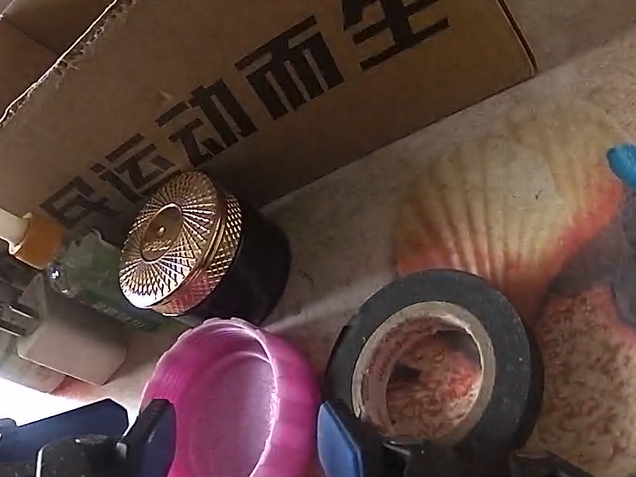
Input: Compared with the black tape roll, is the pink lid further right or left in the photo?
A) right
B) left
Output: B
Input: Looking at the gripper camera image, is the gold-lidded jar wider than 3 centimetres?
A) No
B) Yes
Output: B
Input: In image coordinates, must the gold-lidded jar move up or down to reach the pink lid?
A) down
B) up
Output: A
